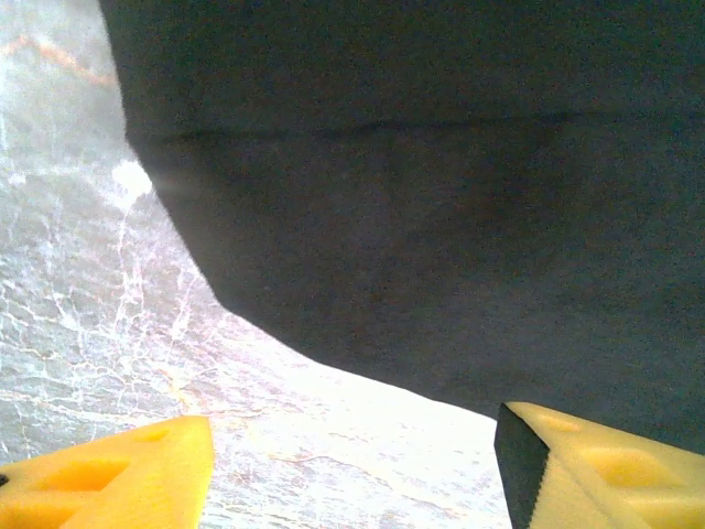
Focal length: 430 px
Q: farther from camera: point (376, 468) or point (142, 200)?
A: point (376, 468)
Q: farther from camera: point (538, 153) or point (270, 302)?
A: point (270, 302)
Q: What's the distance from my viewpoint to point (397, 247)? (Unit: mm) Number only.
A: 126
